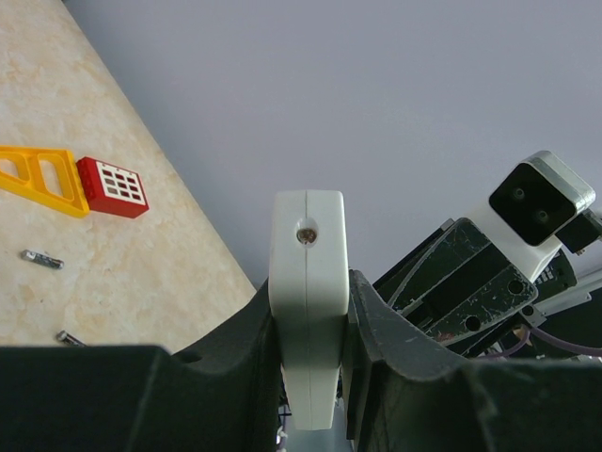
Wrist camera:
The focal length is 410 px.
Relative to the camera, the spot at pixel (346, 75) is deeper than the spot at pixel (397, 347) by 68.3cm.
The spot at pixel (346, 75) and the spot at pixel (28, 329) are 63.7cm apart.
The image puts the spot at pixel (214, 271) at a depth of 76.6cm.
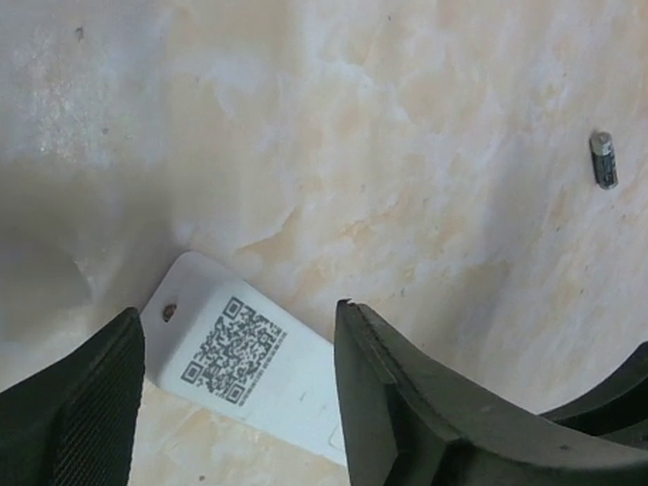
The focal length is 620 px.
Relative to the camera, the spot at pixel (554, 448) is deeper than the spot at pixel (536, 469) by 2.5cm.
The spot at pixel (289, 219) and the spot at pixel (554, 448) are 12.8cm apart.
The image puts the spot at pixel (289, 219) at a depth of 19.7cm.
